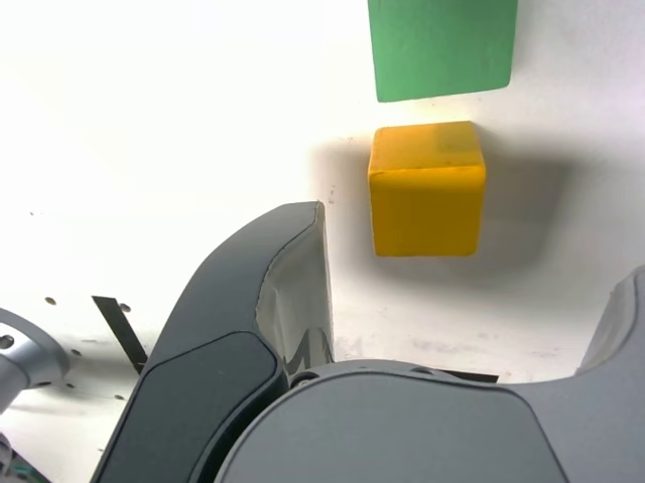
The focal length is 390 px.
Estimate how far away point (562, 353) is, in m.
0.238
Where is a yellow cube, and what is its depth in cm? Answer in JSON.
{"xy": [426, 176], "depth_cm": 13.8}
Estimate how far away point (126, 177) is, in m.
0.212
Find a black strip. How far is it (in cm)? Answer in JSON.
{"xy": [115, 317], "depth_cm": 29.7}
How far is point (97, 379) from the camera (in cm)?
36.6
